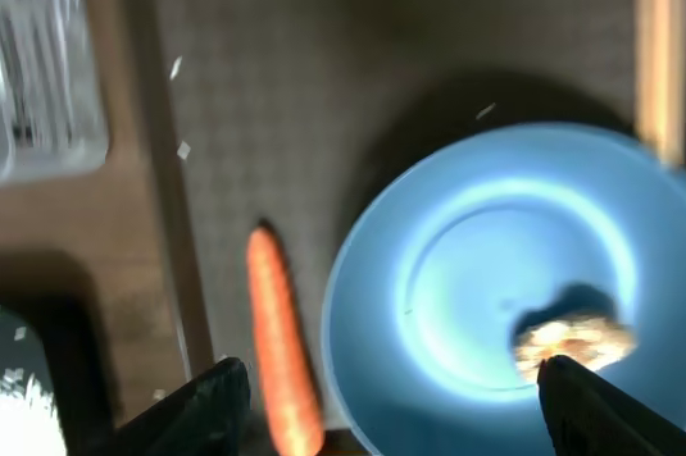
### I'm aiming for the carrot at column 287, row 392: left or right from here?
Left.

### For alignment with the carrot, how much vertical motion in the tool frame does the gripper need?
124 mm down.

### Suppose you drive the end effector forward by 50 mm. Would you still come up short of the carrot? Yes or no?
Yes.

### Is the gripper going to be short of the light blue bowl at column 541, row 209 even after moving 340 mm in the direction it points? Yes or no?
No.

### teleop check: sideways distance from claw to the light blue bowl?
84 mm to the right.

